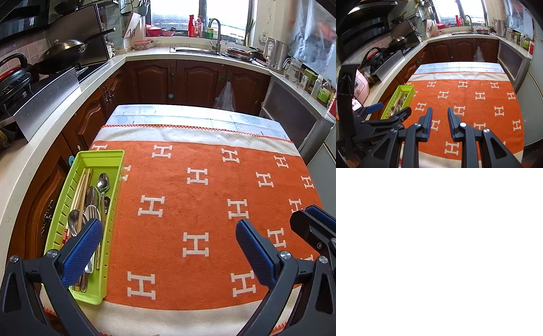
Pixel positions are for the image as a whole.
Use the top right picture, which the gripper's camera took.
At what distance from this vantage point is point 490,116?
9.63 inches

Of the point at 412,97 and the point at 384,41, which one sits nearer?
the point at 412,97

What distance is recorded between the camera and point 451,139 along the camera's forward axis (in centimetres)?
22.9

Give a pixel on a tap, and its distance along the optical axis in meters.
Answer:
(472, 25), 1.009 meters

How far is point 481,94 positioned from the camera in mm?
324

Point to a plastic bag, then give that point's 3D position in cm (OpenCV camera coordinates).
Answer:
[478, 54], at (57.6, -51.3, 99.6)

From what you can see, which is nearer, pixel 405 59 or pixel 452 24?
pixel 405 59

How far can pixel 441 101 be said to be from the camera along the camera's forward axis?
0.35 metres

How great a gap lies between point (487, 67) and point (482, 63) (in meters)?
0.06

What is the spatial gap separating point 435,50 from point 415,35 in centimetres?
40.5

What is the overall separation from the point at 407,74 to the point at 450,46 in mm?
767

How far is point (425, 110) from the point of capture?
33.6cm

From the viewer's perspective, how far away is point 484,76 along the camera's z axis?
0.39 m

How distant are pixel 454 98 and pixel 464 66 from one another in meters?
0.28

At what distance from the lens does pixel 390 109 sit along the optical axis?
0.36 meters

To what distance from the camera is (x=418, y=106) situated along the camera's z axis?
36.1 cm

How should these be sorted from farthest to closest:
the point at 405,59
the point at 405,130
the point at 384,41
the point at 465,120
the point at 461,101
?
1. the point at 384,41
2. the point at 405,59
3. the point at 461,101
4. the point at 465,120
5. the point at 405,130

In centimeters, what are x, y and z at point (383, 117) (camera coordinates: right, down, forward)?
(-28.5, 14.3, 30.7)

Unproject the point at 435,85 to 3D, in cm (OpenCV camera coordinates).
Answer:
(-2.2, -1.7, 43.3)
